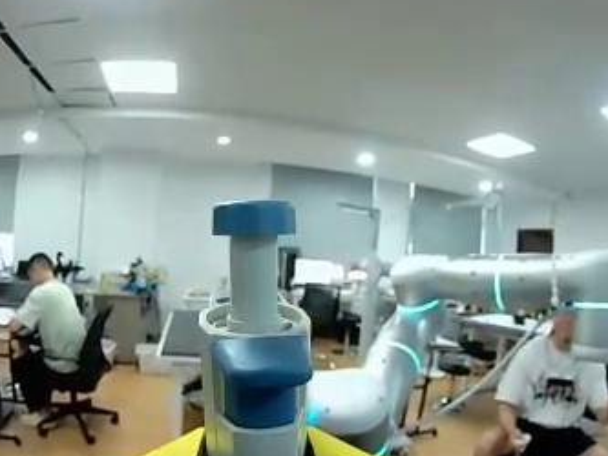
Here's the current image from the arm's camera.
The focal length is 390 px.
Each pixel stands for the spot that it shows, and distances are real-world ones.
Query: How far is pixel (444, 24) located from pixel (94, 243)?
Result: 4.78 m.
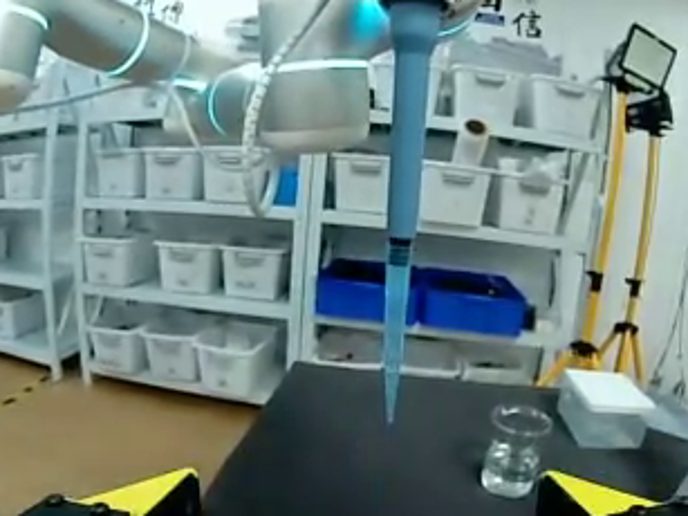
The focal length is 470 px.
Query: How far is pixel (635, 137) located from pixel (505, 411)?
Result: 2.28 m.
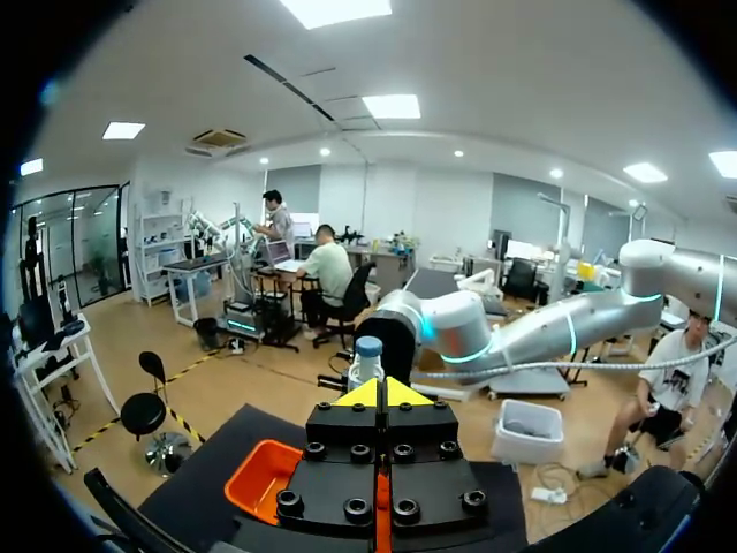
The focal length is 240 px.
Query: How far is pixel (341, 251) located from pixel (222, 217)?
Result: 4.03 m.
